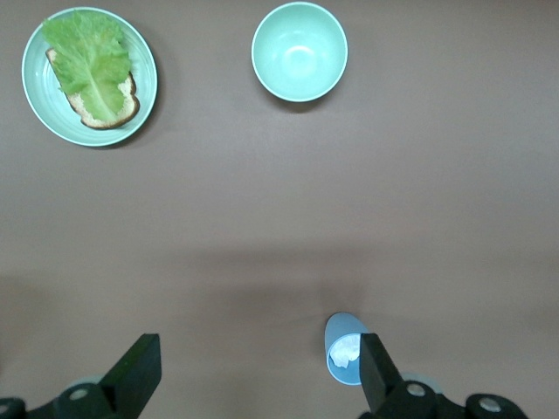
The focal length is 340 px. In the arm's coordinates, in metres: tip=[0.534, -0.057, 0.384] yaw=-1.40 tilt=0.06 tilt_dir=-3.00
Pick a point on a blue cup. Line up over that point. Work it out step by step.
Blue cup: at (342, 326)
Going straight down, the gripper lands at: (276, 216)
Offset right in the picture ≈ 0.098 m
Offset up in the picture ≈ -0.162 m
Picture right, in the arm's axes = (cos(yaw), sin(yaw)) = (cos(-1.40), sin(-1.40)) = (0.170, -0.985)
Picture up, in the arm's axes = (-sin(yaw), cos(yaw)) = (0.985, 0.170)
Move = offset right * picture right + offset up * picture up = 0.098 * (0.170, -0.985) + (-0.162) * (0.985, 0.170) = (-0.143, -0.124) m
New position = tip + move = (0.534, -0.057) + (-0.143, -0.124) = (0.391, -0.181) m
Distance to move = sqrt((-0.143)^2 + (-0.124)^2) = 0.189 m
Lined up before the move (within 0.02 m)? 0.189 >= 0.02, so no
